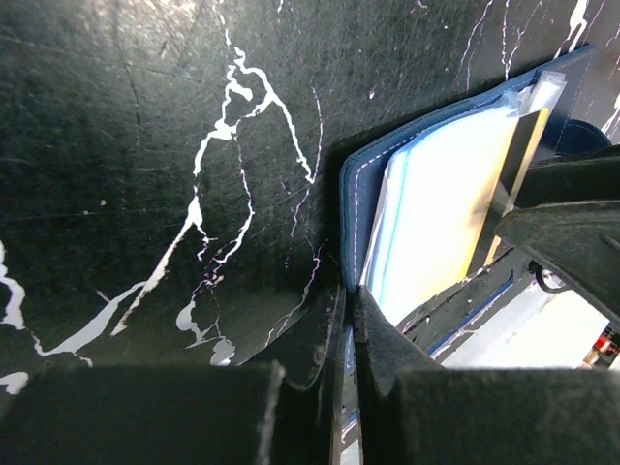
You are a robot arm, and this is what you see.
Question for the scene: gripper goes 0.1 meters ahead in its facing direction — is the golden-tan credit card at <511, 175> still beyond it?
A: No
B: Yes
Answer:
A
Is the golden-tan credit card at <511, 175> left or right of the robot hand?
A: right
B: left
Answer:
A
